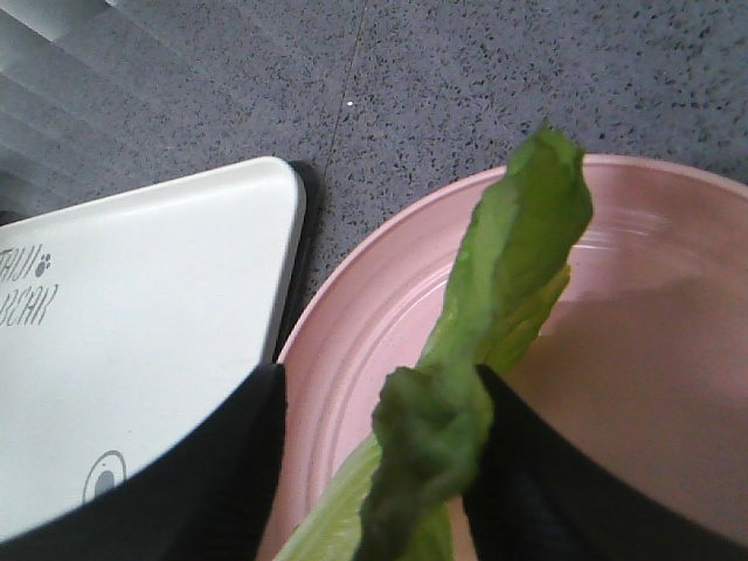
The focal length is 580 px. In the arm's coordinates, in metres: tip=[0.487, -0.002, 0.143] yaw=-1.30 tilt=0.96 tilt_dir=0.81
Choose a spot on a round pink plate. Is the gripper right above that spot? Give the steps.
Round pink plate: at (635, 368)
Spot straight below the gripper: (374, 408)
Offset right in the image ≈ 0.036 m
Offset up in the image ≈ 0.020 m
Image right, in the arm's axes = (cos(yaw), sin(yaw)) = (cos(-1.30), sin(-1.30)) = (0.267, -0.964)
Image up, in the arm's axes = (-sin(yaw), cos(yaw)) = (0.964, 0.267)
Move = offset right * image right + offset up * image up = 0.036 * (0.267, -0.964) + 0.020 * (0.964, 0.267) = (0.029, -0.029) m
Target = tip + move = (0.487, -0.002) + (0.029, -0.029) = (0.516, -0.031) m
Length of the move = sqrt(0.029^2 + (-0.029)^2) = 0.041 m
Lined up (within 0.02 m)? 0.041 >= 0.02, so no
